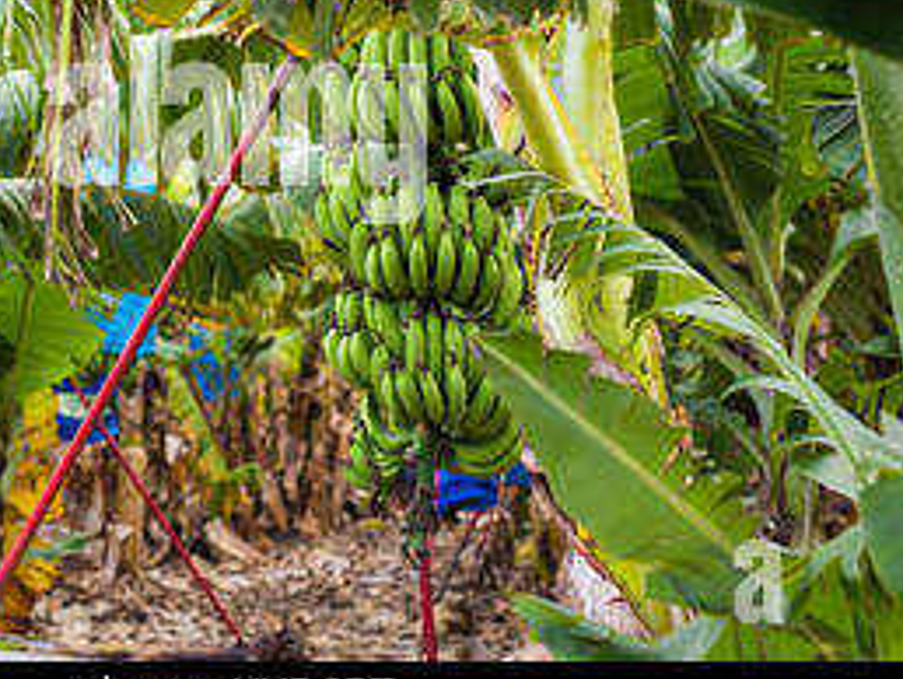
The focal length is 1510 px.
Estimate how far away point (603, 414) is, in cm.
249.1
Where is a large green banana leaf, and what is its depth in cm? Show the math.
Pixel: (621, 467)
Edges: (488, 337), (736, 582)
Span in pixels = sqrt((736 - 488)^2 + (582 - 337)^2) = 349 px
Real span: about 57.2 cm
Distance from the camera = focal length * real span / span in pixels = 1510 * 57.2 / 349 = 247.5 cm
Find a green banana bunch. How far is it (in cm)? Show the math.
Pixel: (418, 267)
Edges: (407, 33), (439, 463)
Span in pixels = sqrt((439 - 407)^2 + (463 - 33)^2) = 431 px
Real span: about 88.0 cm
Distance from the camera = focal length * real span / span in pixels = 1510 * 88.0 / 431 = 308.3 cm
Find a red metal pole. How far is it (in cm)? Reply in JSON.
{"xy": [124, 358], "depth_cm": 295.8}
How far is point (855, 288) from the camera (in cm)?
470.6
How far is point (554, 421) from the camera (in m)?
2.50
